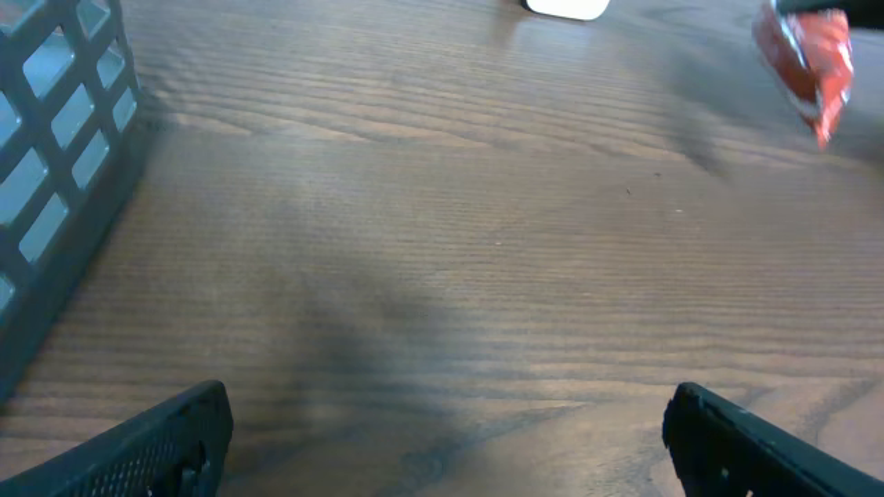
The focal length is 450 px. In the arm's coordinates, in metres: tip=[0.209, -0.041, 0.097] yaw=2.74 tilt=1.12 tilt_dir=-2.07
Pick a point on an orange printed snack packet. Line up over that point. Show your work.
Orange printed snack packet: at (803, 40)
Where the gripper would land: (387, 493)
Gap right in the picture ≈ 0.225 m
Gap up in the picture ≈ 0.239 m
Picture right, in the arm's axes = (cos(yaw), sin(yaw)) = (cos(2.74), sin(2.74)) = (-0.920, 0.391)
Picture up, in the arm's axes = (-sin(yaw), cos(yaw)) = (-0.391, -0.920)
Move = gap right × picture right + gap up × picture up = 0.225 × (-0.920, 0.391) + 0.239 × (-0.391, -0.920) = (-0.300, -0.132) m
Target = tip + move = (0.209, -0.041) + (-0.300, -0.132) = (-0.091, -0.173) m
Length of the move = √((-0.300)² + (-0.132)²) = 0.328 m
Lined up to begin with (within 0.02 m)? 0.328 ≥ 0.02, so no
